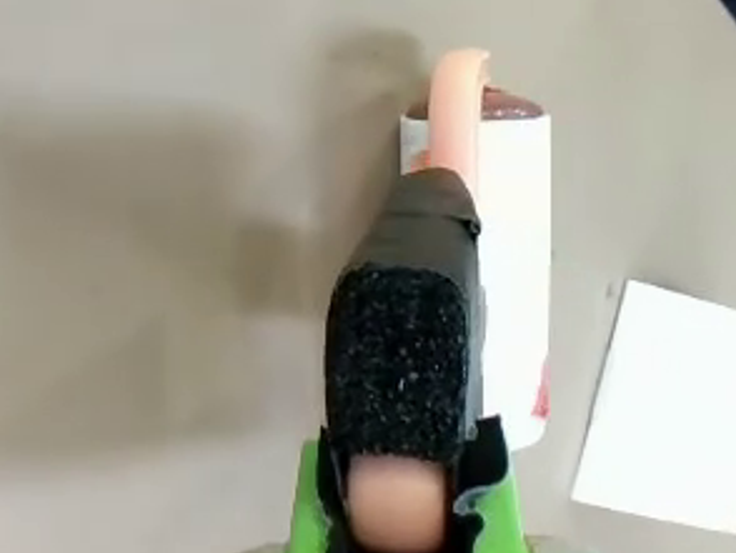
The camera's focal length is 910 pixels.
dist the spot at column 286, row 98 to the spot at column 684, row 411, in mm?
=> approx. 251mm
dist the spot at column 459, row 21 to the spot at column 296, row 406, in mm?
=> approx. 132mm
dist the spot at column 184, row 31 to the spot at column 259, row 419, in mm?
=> approx. 106mm
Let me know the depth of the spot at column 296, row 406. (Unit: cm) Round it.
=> approx. 26cm
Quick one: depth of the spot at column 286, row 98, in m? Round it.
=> approx. 0.24m
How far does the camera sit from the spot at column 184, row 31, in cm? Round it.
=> approx. 21cm
